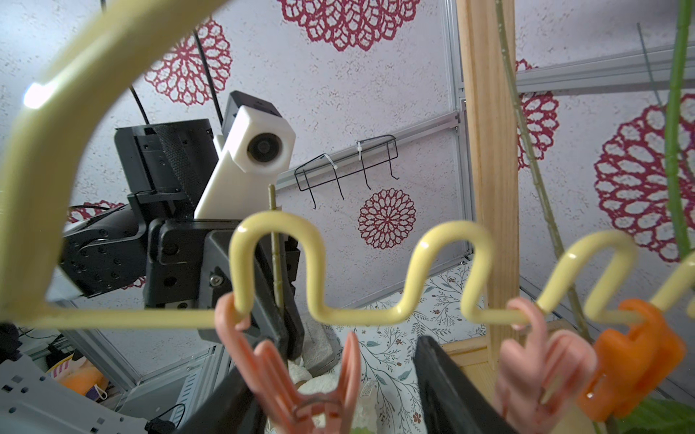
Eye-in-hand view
Is the closest approach of the TCP's axis to the pink clothespin at x=556, y=364 within 41 millimetres? Format: JSON -> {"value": false}
Please report the distance between the fingertips and the stem at x=510, y=80. (Unit: millimeters) Roughly is fine. Format: JSON -> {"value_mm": 297}
What's the distance to the pink clothespin at x=556, y=364 from the camera position in millimeters? Roughly is fine. Format: JSON -> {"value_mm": 100}
